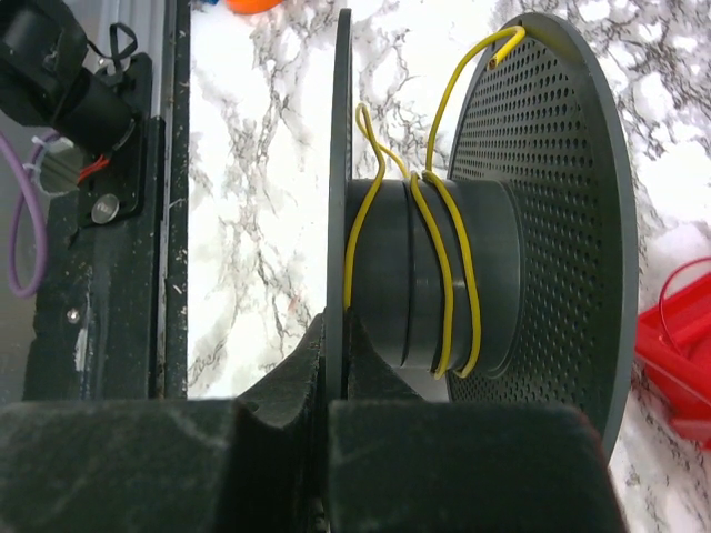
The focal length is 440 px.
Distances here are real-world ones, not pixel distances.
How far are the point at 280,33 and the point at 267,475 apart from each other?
1.493 feet

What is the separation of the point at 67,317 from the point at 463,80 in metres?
0.389

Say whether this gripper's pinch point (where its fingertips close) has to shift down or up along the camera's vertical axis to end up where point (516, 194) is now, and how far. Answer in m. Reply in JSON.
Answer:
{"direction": "up", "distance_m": 0.047}

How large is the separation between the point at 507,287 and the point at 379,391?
3.39 inches

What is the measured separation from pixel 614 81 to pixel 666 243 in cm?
12.6

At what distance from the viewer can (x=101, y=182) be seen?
417mm

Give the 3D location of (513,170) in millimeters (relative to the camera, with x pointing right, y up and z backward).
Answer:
(58, 37, -162)

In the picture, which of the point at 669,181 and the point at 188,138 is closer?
the point at 669,181

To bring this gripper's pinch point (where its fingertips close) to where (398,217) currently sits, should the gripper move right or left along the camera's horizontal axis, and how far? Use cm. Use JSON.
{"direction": "right", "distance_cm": 2.0}

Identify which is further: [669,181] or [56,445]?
[669,181]

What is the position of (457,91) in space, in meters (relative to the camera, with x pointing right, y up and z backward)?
(0.077, 0.139, -0.340)

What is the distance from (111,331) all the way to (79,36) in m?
0.241

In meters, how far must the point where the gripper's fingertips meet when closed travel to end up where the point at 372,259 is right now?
0.025

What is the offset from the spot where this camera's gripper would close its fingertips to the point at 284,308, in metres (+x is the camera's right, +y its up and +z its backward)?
(-0.048, -0.009, -0.173)

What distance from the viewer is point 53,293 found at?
390 mm

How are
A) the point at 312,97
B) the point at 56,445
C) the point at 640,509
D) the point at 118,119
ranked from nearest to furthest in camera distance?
the point at 56,445, the point at 640,509, the point at 312,97, the point at 118,119

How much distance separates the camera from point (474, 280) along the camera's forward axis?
15.1 centimetres

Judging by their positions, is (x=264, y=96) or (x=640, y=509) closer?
(x=640, y=509)

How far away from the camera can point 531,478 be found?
0.031m

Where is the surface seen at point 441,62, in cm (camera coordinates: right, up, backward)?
(6.8, 16.9, -35.5)

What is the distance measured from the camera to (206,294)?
346 millimetres

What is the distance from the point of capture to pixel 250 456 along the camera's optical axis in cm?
4.3

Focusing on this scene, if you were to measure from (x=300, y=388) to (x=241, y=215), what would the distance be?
0.297 m

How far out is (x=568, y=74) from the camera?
0.123 m

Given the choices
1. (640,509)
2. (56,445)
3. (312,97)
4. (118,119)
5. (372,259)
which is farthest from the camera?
(118,119)

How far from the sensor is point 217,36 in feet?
1.476

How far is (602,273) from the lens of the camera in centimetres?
10.9
